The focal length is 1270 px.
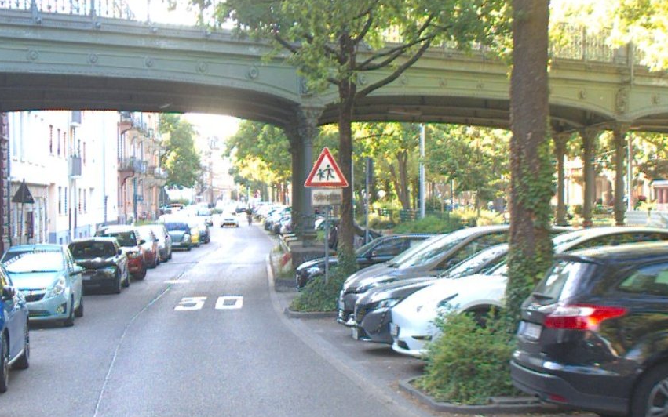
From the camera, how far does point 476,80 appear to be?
39.3 meters

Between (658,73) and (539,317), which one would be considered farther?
(658,73)

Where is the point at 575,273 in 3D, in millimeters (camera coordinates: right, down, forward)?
(1886, 488, 10033)

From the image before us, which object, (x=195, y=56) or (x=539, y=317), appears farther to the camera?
(x=195, y=56)

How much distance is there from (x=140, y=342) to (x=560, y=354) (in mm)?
10800

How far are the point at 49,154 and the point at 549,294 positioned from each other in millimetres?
50011

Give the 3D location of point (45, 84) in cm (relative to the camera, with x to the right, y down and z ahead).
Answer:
(-772, -318, 3368)

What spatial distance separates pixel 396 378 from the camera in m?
13.8

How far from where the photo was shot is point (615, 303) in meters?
9.71

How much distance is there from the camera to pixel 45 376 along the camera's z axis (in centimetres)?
1508

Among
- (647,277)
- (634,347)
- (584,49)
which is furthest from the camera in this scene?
(584,49)

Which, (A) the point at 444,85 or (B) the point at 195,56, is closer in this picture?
(B) the point at 195,56

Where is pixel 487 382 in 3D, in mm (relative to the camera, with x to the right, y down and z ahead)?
(1429, 1556, 11902)

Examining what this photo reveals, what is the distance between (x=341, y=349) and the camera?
683 inches

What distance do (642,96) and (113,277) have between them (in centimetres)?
2064

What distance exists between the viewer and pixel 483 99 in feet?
146

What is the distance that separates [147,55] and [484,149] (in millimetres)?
35104

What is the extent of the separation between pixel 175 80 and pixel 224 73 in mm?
1604

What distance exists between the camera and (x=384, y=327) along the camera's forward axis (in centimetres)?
1701

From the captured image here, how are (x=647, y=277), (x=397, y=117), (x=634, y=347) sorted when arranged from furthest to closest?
(x=397, y=117) → (x=647, y=277) → (x=634, y=347)

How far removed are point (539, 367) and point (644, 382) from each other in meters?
0.81

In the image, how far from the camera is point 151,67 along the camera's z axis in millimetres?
31834

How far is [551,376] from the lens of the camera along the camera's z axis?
32.1ft
